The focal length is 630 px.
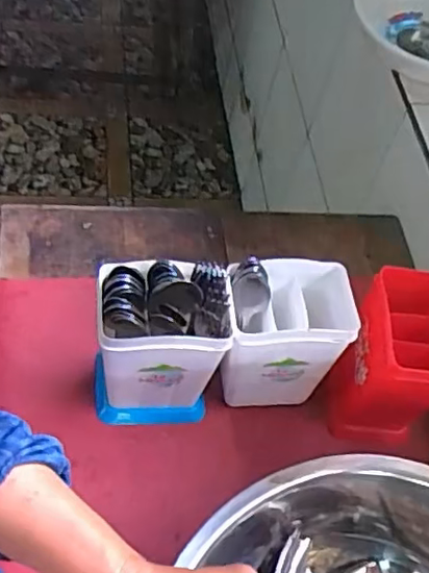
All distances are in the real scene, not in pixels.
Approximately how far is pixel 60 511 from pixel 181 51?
6.454 ft

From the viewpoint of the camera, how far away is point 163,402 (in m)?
0.663

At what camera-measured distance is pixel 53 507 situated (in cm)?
34.8

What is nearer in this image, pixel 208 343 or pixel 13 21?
pixel 208 343

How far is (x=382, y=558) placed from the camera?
582 mm

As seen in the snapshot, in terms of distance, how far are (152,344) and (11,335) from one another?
9.14 inches

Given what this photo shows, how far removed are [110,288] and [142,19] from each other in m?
1.805

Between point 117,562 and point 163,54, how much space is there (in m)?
2.011

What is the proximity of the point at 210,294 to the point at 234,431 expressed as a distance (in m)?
0.203

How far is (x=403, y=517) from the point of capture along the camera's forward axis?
1.854ft

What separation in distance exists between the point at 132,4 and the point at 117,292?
6.076 feet

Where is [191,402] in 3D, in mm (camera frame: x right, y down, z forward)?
(-26, 128, 679)

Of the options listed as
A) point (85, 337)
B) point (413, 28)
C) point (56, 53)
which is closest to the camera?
point (85, 337)

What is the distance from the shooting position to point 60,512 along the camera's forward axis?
34.7 centimetres

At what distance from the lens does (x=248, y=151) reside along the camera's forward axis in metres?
1.849

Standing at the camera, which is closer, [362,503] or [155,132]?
[362,503]

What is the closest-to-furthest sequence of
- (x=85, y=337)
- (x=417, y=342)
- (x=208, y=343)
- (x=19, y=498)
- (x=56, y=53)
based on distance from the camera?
(x=19, y=498)
(x=208, y=343)
(x=417, y=342)
(x=85, y=337)
(x=56, y=53)

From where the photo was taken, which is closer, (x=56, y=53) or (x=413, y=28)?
(x=413, y=28)

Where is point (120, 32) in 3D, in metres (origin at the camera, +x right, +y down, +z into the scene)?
(-0.307, -0.809, 2.152)

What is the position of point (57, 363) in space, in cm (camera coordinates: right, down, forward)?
(-17.8, 8.7, 70.4)

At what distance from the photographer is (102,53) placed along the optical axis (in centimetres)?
214.4

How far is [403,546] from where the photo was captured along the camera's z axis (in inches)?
22.31

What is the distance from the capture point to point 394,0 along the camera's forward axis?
105.4cm
